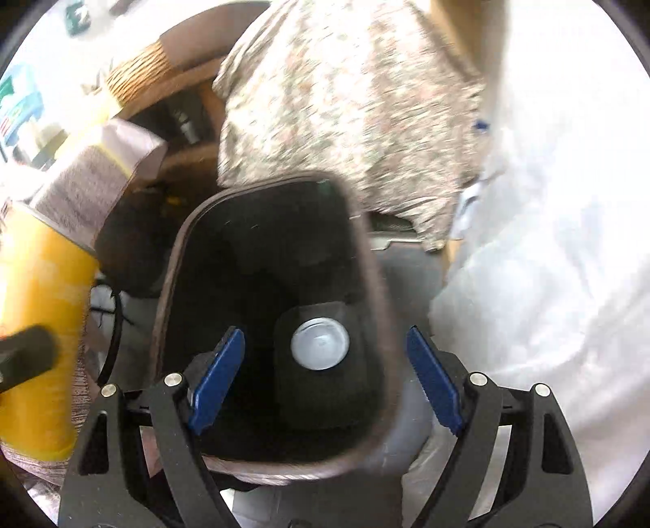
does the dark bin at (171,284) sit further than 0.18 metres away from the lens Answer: Yes
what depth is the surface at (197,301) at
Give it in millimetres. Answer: Estimated at 259 millimetres.
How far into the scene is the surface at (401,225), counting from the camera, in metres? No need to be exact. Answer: I'd say 0.75 metres.
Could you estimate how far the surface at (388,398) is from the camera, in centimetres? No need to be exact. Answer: That's 14 centimetres.
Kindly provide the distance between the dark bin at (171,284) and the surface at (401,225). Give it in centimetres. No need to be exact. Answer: I'd say 67 centimetres.
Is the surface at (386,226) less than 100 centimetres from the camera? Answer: Yes
